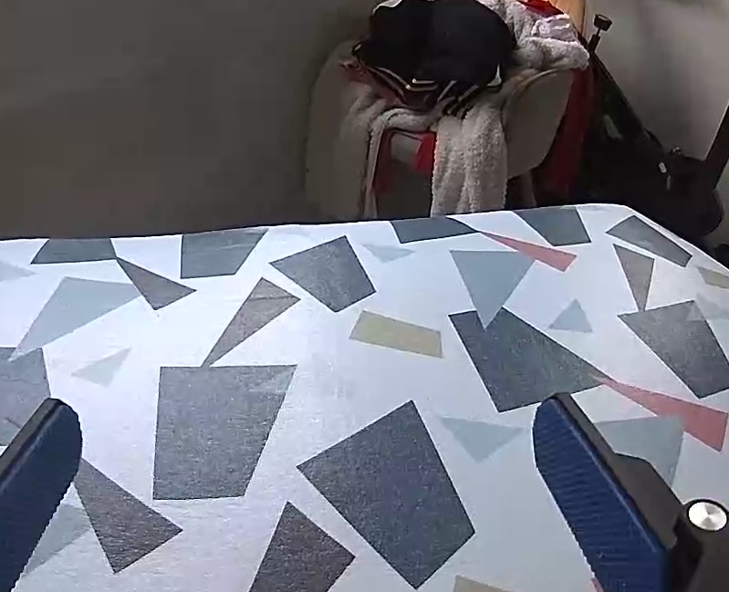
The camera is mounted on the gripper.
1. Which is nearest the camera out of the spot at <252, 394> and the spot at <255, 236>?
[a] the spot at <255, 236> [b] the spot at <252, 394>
b
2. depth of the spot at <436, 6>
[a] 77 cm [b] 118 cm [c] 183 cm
b
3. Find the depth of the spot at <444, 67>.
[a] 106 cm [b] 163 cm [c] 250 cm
a
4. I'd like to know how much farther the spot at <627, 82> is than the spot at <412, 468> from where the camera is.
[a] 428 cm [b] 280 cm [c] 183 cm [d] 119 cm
d
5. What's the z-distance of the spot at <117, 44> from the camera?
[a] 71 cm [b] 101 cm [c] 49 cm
b
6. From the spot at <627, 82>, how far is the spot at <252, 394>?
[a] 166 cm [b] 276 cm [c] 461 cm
a
